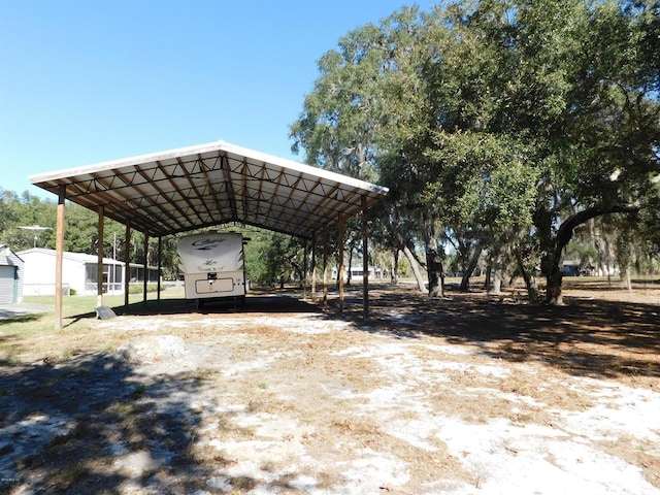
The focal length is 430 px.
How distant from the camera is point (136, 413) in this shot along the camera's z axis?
5344mm

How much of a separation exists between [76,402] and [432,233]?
21.2 m

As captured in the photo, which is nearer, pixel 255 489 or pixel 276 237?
pixel 255 489

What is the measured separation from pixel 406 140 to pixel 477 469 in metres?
11.7

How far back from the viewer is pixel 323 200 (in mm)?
18188

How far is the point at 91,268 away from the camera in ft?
114

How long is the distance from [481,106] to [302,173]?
5802 mm

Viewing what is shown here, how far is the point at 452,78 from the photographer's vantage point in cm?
1234

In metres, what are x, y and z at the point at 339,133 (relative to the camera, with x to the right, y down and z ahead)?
(0.57, -6.65, 25.20)

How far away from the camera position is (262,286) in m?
50.0

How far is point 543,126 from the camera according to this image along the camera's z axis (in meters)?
11.3

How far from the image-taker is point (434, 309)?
62.6 feet

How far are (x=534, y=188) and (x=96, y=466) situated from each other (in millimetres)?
10455

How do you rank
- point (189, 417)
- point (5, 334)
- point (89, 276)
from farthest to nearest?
point (89, 276) > point (5, 334) > point (189, 417)

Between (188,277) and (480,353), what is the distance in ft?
40.3

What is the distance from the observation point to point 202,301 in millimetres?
18781

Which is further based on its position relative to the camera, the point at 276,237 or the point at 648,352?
the point at 276,237

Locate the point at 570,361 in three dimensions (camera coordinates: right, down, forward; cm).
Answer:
(457, 216, 820)

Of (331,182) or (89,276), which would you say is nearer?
(331,182)

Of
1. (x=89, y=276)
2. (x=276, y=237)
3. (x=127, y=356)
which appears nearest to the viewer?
(x=127, y=356)

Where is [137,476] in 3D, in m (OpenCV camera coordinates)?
(-1.62, 1.94, 3.65)

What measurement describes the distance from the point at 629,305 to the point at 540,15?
48.9 feet

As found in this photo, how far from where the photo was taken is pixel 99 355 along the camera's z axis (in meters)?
8.93
